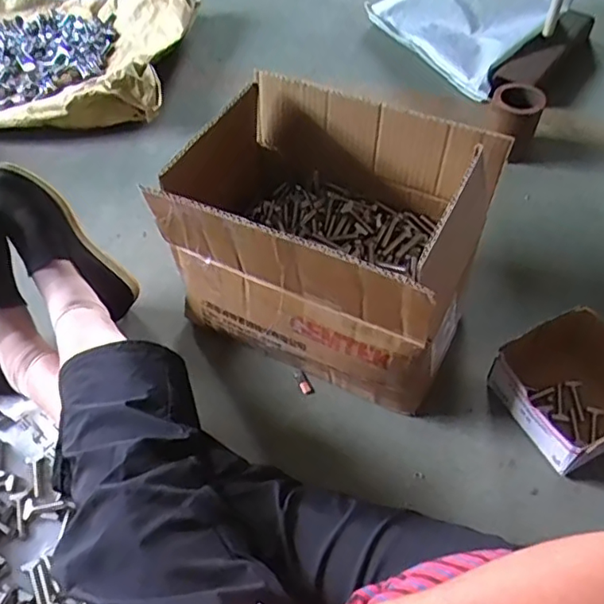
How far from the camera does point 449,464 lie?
2.227 feet

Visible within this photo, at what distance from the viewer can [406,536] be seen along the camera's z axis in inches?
16.88

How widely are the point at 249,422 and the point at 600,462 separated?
0.429 m

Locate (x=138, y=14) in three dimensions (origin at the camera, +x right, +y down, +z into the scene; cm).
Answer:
(-35.0, -61.6, 120.4)

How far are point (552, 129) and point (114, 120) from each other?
2.526 feet

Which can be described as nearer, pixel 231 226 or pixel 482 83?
pixel 231 226

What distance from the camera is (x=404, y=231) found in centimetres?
74.5

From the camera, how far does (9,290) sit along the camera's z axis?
74.6 cm

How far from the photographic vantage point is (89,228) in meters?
0.948

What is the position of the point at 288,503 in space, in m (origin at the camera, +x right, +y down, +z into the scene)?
(-0.012, 0.168, 0.469)

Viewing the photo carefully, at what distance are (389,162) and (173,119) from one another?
558mm

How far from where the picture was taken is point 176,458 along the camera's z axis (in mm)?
480

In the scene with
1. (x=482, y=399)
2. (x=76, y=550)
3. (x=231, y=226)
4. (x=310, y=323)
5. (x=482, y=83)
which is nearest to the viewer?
(x=76, y=550)

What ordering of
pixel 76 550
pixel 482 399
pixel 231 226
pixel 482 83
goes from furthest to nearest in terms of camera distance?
pixel 482 83
pixel 482 399
pixel 231 226
pixel 76 550

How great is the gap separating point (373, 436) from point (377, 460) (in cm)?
2.9

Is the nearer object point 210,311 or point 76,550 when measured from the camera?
point 76,550

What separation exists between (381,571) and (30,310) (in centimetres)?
57.4

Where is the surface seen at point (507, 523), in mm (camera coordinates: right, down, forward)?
(234, 252, 640)

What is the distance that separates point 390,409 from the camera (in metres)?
0.718

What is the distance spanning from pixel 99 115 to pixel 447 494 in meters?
0.859

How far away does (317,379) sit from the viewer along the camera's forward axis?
74.5 centimetres

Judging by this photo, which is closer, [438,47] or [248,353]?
[248,353]

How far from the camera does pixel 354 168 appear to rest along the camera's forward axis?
73.9 centimetres
